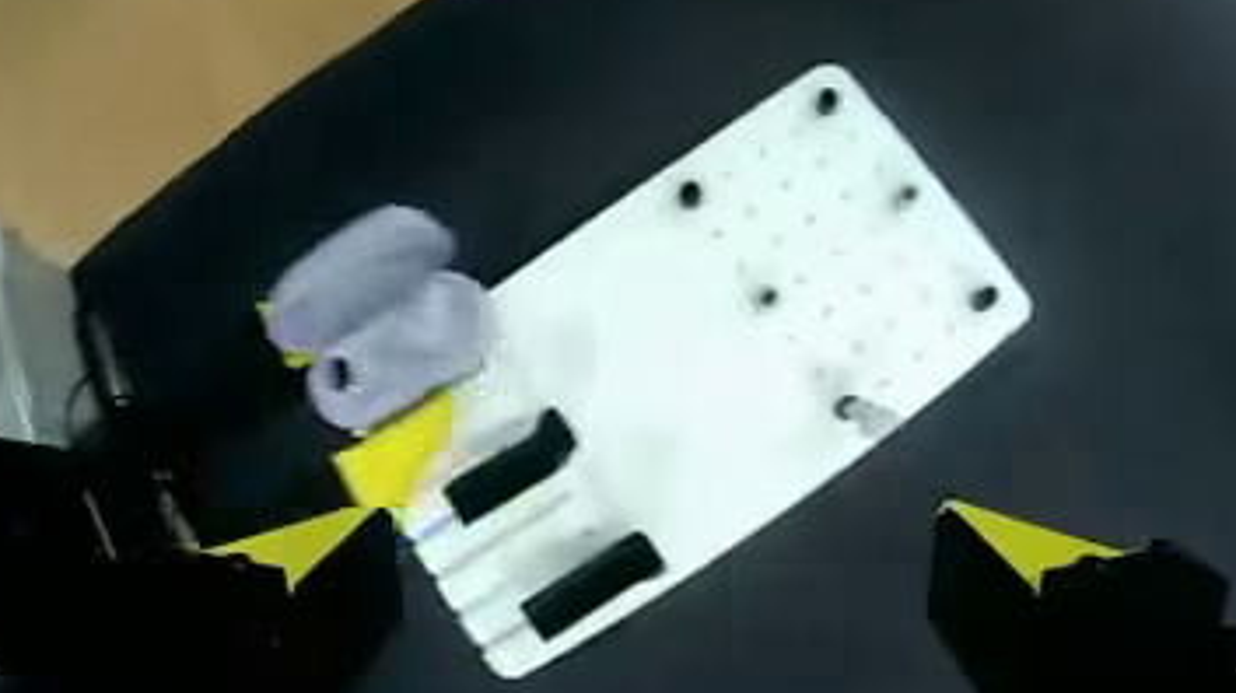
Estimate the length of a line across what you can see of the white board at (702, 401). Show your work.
Physical size ≈ 16.0 cm
Edges: (580, 227), (781, 514)
Size in the image = √((781 - 580)² + (514 - 227)²) = 350 px
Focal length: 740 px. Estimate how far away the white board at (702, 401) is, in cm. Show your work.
Distance from the camera = focal length · physical size / size in the image = 740 · 16.0 / 350 = 33.8 cm
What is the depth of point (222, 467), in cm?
33.5
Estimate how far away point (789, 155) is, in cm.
34.9
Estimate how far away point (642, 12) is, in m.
0.382
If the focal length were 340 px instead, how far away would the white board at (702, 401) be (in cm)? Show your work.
Distance from the camera = focal length · physical size / size in the image = 340 · 16.0 / 350 = 15.5 cm
